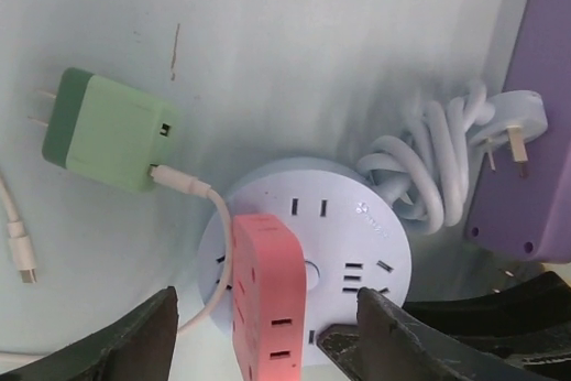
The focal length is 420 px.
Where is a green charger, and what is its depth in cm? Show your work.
Pixel: (109, 142)
Edges: (51, 111), (168, 152)
Apparent size = sqrt((168 - 51)^2 + (152 - 111)^2) = 124 px
Real size: about 4.7 cm
Distance from the camera = focal length * real size / apparent size = 420 * 4.7 / 124 = 15.9 cm
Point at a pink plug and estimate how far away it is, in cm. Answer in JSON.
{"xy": [268, 275], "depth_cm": 14.7}
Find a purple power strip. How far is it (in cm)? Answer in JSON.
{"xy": [560, 109], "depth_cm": 20.6}
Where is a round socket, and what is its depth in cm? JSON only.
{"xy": [351, 213], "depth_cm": 18.4}
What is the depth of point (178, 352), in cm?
22.6
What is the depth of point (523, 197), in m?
0.213
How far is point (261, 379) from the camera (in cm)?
15.8
